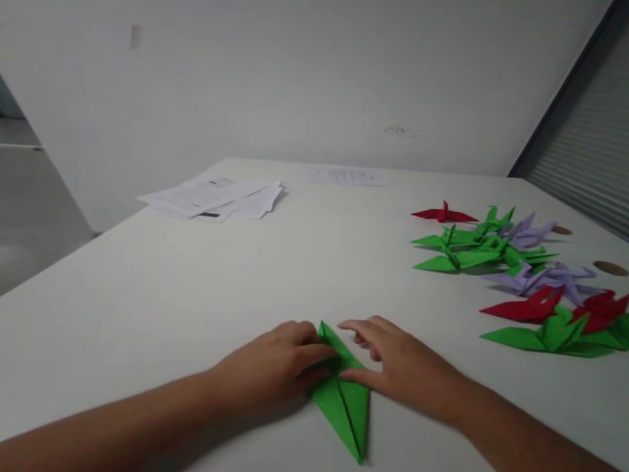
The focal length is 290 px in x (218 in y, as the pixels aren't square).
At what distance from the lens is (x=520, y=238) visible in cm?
65.4

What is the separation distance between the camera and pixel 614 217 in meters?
0.752

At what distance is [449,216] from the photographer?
0.710 meters

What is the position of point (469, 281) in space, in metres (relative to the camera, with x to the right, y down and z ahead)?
(0.271, 0.104, 0.510)

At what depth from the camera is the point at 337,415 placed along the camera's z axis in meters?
0.308

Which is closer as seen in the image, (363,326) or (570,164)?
(363,326)

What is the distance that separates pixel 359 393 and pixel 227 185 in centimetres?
73.1

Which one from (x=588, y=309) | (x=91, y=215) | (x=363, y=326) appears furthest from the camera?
(x=91, y=215)

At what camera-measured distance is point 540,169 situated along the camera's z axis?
3.370 feet

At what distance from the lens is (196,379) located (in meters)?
0.281

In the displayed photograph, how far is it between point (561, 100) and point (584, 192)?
1.478 ft

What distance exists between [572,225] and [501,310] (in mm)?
574

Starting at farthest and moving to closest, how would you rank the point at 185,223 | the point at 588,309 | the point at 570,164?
the point at 570,164 > the point at 185,223 > the point at 588,309

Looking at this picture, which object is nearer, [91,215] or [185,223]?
[185,223]

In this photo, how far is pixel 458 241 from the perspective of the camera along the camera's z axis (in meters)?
0.611

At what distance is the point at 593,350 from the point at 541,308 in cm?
8.7

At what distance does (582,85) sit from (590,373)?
3.598ft

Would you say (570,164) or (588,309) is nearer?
(588,309)

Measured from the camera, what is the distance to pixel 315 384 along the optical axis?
0.335m

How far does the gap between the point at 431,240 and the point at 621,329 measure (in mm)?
320

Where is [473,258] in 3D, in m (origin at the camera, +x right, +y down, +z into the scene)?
(0.289, 0.053, 0.533)

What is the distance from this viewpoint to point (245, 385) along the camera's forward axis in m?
0.284

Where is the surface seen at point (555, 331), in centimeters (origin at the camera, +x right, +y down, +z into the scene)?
(32.4, 16.9, 39.5)
